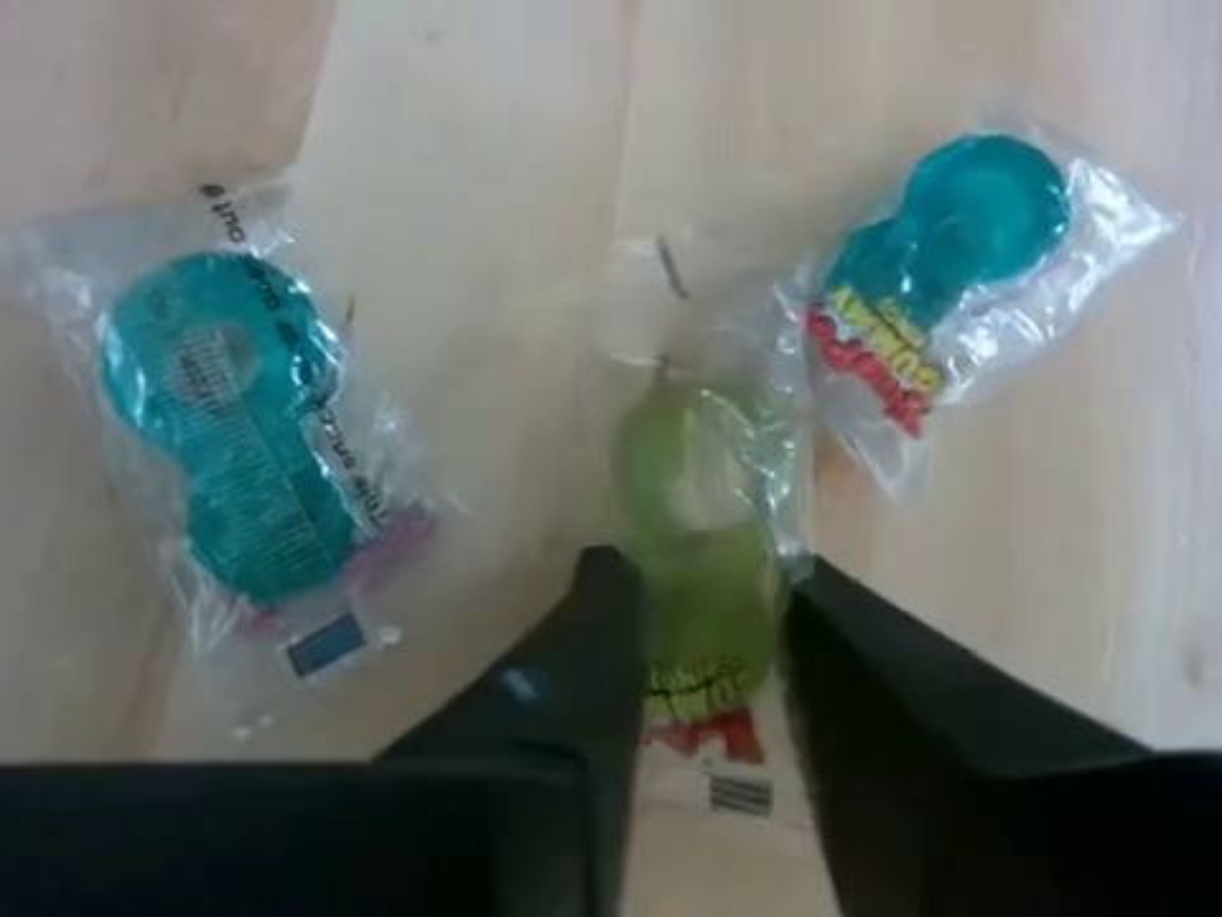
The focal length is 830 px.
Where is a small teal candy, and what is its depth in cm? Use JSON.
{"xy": [220, 345], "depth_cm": 10.0}
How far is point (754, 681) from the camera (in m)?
0.10
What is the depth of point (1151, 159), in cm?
14.6
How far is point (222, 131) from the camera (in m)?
0.12
